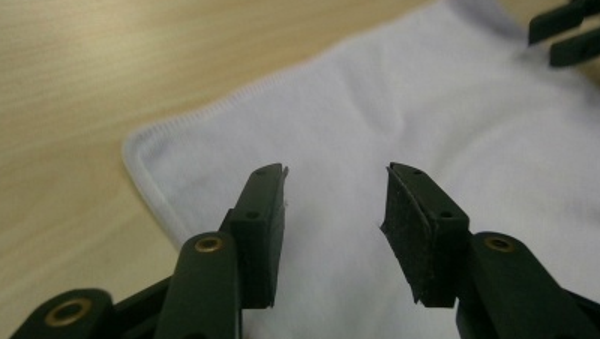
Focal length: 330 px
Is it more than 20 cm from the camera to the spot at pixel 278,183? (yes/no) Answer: No.
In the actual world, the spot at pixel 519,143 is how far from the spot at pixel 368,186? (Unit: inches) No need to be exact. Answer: 5 in.
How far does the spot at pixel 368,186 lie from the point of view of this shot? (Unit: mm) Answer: 165 mm.
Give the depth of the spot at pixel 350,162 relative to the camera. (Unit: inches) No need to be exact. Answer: 7 in.
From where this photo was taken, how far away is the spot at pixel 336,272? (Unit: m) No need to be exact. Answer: 0.14 m.
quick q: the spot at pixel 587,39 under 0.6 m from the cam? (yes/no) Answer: Yes.
